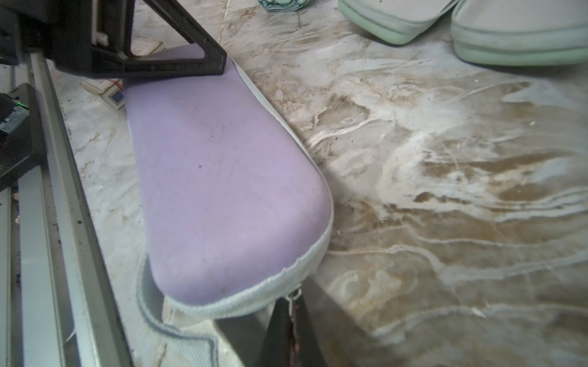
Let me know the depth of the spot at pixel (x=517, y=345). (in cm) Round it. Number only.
8
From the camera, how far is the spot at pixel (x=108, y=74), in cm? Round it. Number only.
12
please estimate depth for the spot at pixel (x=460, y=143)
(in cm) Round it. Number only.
12
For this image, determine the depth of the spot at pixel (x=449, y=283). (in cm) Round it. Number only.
9
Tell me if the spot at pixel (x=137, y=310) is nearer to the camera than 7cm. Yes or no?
No
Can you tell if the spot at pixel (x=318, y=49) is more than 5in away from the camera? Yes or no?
Yes
